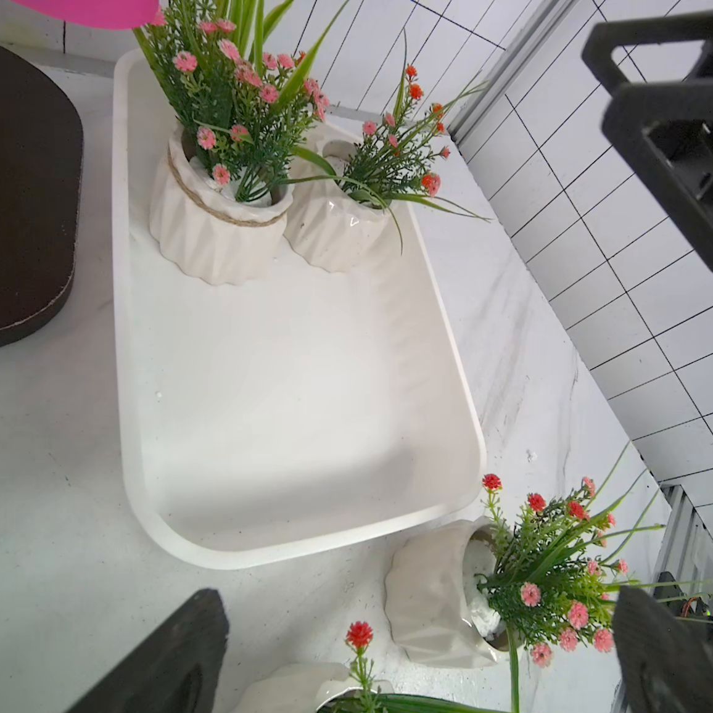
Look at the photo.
Nudging the potted gypsophila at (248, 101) so it sits nearer the image's vertical centre line means moving it which way, left or right?
right

From the camera's point of view, which way should the gripper move to get away from the potted gypsophila, right or left?
right

Pushing it away from the image centre, which direction does the flower pot at (219, 237) go: right or left?
left

